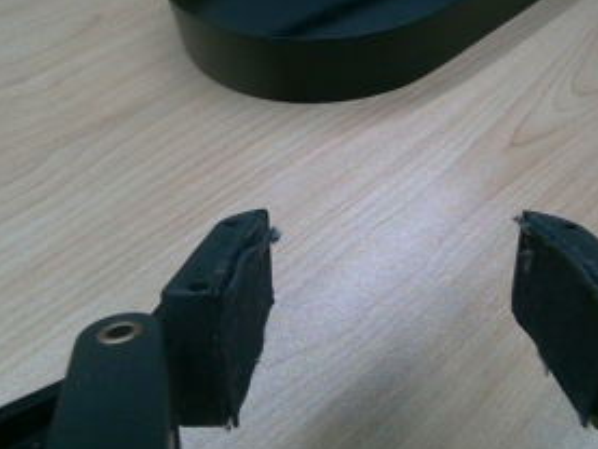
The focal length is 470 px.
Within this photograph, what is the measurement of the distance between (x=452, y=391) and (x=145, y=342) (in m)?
0.090

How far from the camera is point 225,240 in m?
0.089

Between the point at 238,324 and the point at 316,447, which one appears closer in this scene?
the point at 238,324

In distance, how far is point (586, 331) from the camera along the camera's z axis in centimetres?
7.1

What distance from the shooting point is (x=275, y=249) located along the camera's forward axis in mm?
162

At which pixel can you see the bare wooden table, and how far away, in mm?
[55, 175], 197 mm

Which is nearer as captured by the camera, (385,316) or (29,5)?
(385,316)

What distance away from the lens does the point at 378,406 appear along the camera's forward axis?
0.126 metres

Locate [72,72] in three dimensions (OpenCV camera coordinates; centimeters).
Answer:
(-11.0, -7.4, 24.0)

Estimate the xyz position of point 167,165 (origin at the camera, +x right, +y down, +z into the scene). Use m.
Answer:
(-0.052, -0.024, 0.193)

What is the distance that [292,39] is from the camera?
18.2 cm

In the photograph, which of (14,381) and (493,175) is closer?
(14,381)

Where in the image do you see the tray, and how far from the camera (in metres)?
(324, 61), 0.188 metres

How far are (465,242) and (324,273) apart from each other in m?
0.048

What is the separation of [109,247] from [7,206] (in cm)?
5.0

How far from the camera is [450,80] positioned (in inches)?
8.05

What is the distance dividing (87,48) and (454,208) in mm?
205

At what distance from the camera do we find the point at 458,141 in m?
0.182

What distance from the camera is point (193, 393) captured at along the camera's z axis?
77 mm
